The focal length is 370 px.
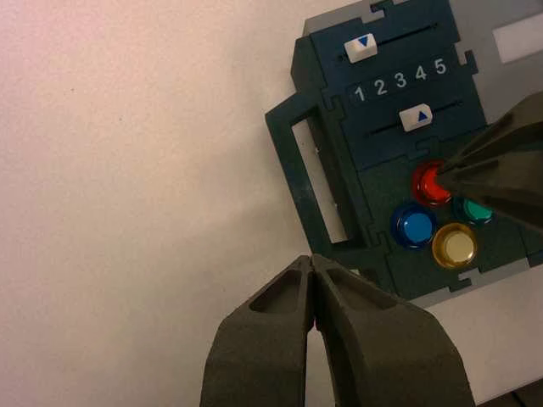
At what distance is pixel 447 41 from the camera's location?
9.74 inches

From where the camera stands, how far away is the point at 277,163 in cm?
33.5

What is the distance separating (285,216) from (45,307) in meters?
0.23

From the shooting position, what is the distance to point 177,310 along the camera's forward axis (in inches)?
13.43

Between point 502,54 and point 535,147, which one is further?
point 502,54

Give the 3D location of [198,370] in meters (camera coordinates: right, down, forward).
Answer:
(-0.068, 0.156, 0.344)

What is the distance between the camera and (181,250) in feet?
1.11

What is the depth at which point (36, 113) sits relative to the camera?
334 millimetres

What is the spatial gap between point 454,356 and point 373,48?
21.4 cm

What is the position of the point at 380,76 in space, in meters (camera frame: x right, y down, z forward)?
(0.075, -0.086, 0.248)

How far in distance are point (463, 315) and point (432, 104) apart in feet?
0.69

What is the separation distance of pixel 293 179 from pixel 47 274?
0.818ft

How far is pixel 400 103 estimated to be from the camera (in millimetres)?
249

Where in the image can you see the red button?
(428, 184)

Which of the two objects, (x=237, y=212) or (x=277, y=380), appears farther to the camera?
(x=237, y=212)

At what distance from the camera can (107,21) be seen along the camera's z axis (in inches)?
12.98

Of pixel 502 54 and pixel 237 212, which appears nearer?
pixel 502 54

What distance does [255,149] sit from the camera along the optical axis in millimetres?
334
